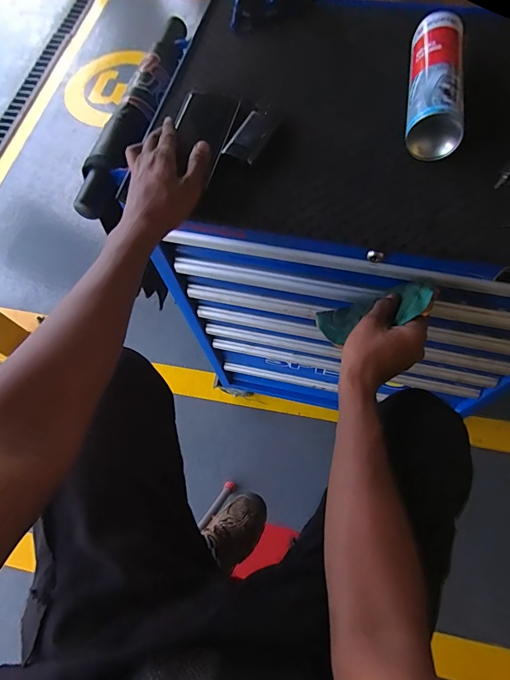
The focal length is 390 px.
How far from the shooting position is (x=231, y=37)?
2.127ft

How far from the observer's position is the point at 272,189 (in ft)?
1.676

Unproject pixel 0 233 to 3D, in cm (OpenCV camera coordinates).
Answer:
(-120.6, -50.2, 192.2)

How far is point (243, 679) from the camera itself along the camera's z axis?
1.131 ft

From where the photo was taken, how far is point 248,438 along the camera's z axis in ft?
4.435

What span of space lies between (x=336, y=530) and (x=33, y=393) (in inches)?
12.43

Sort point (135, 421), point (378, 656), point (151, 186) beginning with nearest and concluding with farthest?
point (378, 656)
point (151, 186)
point (135, 421)

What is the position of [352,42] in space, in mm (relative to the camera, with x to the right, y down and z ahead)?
(148, -447, 599)

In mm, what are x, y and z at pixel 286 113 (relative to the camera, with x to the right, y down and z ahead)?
(44, -309, 543)

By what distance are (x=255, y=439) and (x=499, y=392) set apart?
80.0 cm

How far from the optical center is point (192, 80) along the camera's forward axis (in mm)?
607

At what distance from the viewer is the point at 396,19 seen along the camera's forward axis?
2.021 feet

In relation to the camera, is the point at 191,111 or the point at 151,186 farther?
the point at 191,111

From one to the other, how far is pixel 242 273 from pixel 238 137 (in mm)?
193

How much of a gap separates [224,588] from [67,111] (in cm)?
275.3

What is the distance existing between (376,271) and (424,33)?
12.88 inches

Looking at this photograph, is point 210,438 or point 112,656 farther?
point 210,438

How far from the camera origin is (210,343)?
940mm

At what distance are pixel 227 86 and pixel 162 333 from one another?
110.8cm

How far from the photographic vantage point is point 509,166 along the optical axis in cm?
48.5

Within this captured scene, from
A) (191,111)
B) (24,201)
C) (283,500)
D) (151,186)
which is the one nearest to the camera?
(151,186)

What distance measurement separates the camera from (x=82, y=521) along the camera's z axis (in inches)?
15.70

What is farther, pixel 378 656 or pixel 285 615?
pixel 285 615
